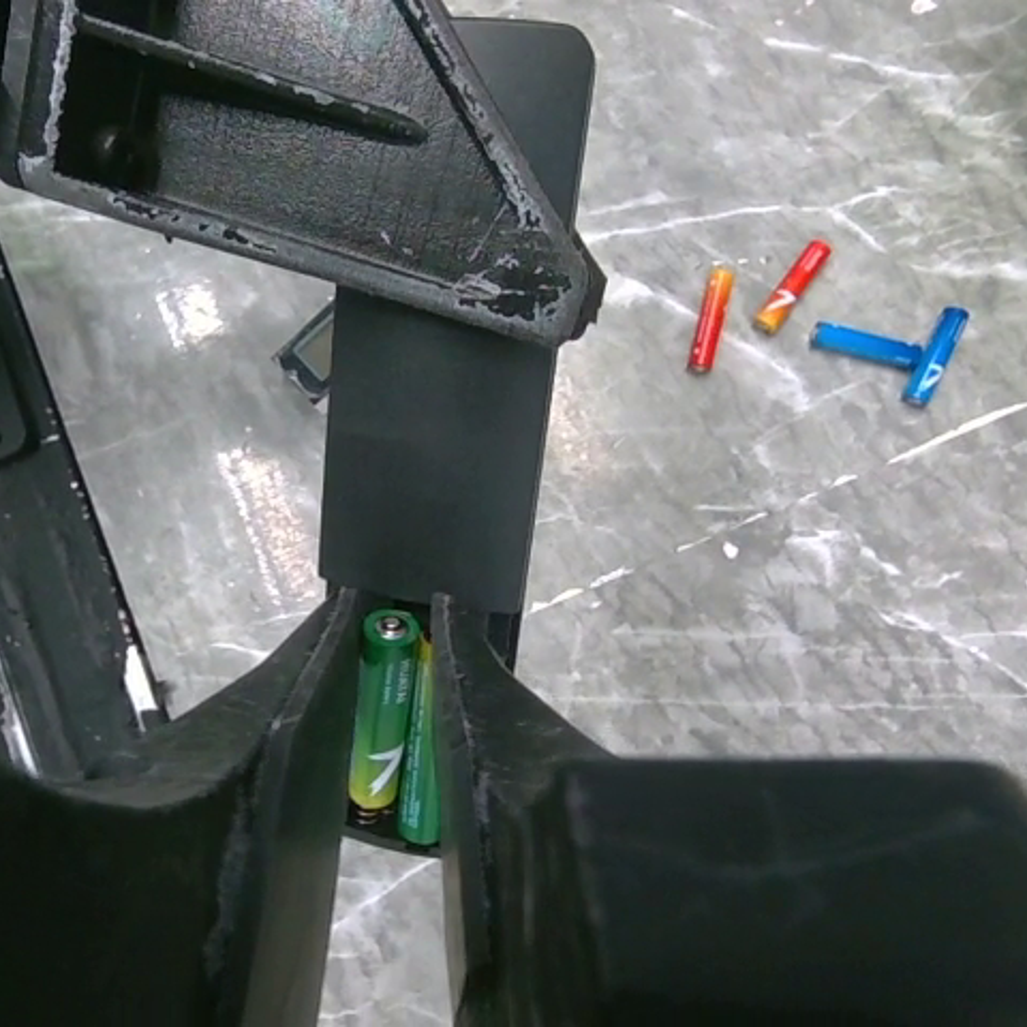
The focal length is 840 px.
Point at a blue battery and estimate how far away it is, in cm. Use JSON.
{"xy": [923, 386], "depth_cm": 34.5}
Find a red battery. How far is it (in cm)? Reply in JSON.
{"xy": [814, 257], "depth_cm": 35.4}
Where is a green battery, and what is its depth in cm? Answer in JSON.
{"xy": [390, 630], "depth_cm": 15.2}
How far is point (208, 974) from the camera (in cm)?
6.8
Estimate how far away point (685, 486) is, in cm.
36.0
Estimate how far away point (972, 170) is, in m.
0.359
